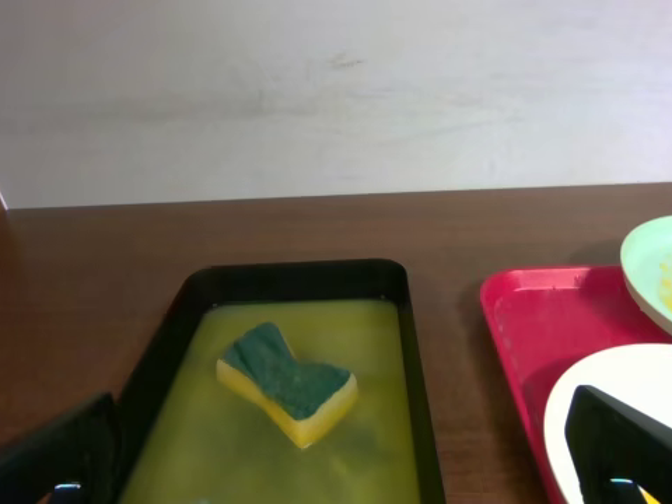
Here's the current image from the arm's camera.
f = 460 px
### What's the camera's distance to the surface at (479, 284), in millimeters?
419 mm

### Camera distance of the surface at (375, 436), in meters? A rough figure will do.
0.28 m

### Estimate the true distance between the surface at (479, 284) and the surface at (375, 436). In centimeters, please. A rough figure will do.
19 cm

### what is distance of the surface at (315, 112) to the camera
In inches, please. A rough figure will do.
23 in

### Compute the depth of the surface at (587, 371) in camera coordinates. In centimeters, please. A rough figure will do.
29 cm

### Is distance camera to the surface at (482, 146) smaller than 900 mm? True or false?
true

